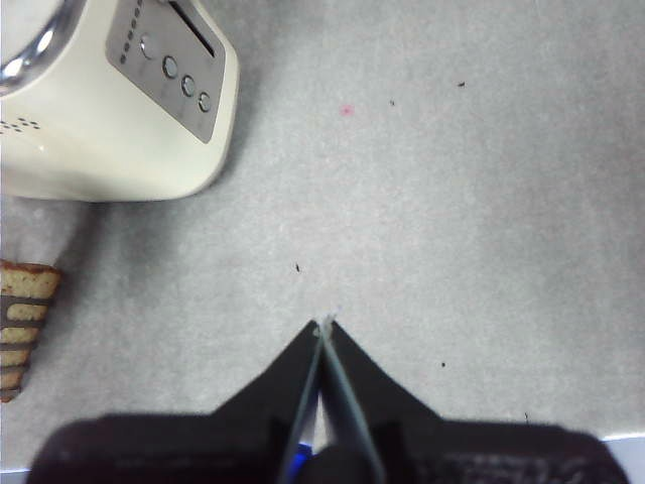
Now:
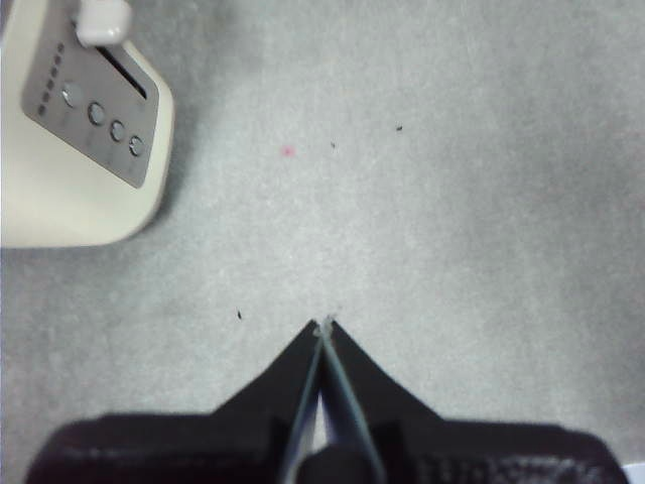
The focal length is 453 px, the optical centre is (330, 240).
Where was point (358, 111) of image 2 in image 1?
[419, 68]
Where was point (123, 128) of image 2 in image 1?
[193, 83]
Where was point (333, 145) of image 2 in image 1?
[392, 103]
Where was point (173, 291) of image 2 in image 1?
[236, 244]
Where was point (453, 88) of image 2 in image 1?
[519, 42]
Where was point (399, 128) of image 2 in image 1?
[461, 84]
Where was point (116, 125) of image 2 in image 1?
[187, 80]
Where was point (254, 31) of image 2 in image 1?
out of view
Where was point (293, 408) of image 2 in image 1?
on the gripper
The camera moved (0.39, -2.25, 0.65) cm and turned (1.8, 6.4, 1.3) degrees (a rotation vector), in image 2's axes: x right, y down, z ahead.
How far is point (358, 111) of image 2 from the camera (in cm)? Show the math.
Same point in image 1: (419, 68)
Lens distortion: small
With the camera's turn undone = (419, 68) rotated by (-1.8, -6.4, -1.3) degrees = (363, 85)
Disparity in y = 85 - 111 = -26 px
Pixels from centre = 85 - 240 = -155 px
Depth = (focal length * move down - pixels from centre * move ahead) / disparity = (453 * (-2.25) - (-155) * 0.65) / (-26) = (-1019.25 - (-100.75)) / (-26) = -918.5 / (-26) = 35.3 cm
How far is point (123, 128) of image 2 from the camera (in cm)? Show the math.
Same point in image 1: (193, 83)
Lens distortion: small
With the camera's turn undone = (193, 83) rotated by (-1.8, -6.4, -1.3) degrees = (134, 96)
Disparity in y = 96 - 128 = -32 px
Pixels from centre = 96 - 240 = -144 px
Depth = (focal length * move down - pixels from centre * move ahead) / disparity = (453 * (-2.25) - (-144) * 0.65) / (-32) = (-1019.25 - (-93.6)) / (-32) = -925.65 / (-32) = 28.9 cm
